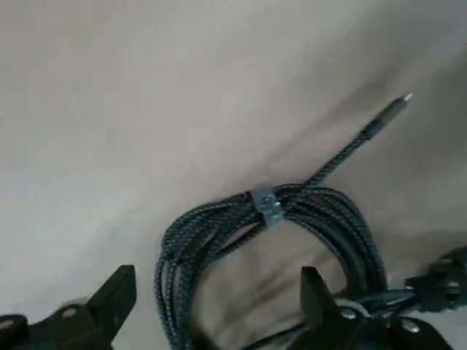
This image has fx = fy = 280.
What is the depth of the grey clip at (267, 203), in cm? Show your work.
True size: about 2.5 cm
Edges: (259, 187), (277, 224)
Size in pixels = sqrt((277 - 259)^2 + (224 - 187)^2) = 41 px
Distance from the camera = focal length * true size / size in pixels = 280 * 2.5 / 41 = 17.1 cm
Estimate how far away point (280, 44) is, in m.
0.17
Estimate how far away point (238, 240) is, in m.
0.18
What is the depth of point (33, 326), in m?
0.10
